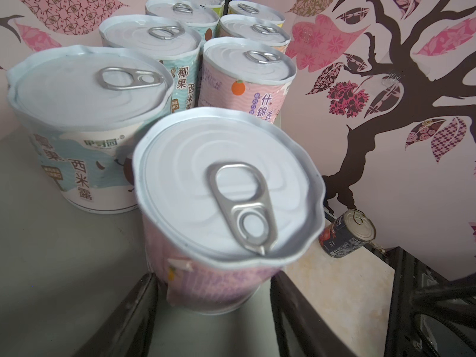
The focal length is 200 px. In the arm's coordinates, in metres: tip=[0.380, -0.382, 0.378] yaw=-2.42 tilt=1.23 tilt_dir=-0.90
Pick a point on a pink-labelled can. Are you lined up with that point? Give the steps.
Pink-labelled can: at (217, 191)
Where the gripper would land, going straight down: (210, 285)
Error right in the picture: about -0.005 m, ignoring height (the point only appears right of the landing spot because of the viewpoint)
Error up in the picture: about 0.016 m
Picture right, in the arm's axes = (cos(yaw), sin(yaw)) = (cos(-2.42), sin(-2.42)) = (-0.751, -0.661)
Picture up, in the arm's axes = (-sin(yaw), cos(yaw)) = (0.661, -0.751)
Move = error right * picture right + error up * picture up = -0.005 * (-0.751, -0.661) + 0.016 * (0.661, -0.751) = (0.014, -0.009) m
New position = tip + move = (0.380, -0.382) + (0.014, -0.009) = (0.394, -0.391) m
Distance to move = sqrt(0.014^2 + (-0.009)^2) = 0.017 m
Lined up (within 0.02 m)? 0.017 < 0.02, so yes
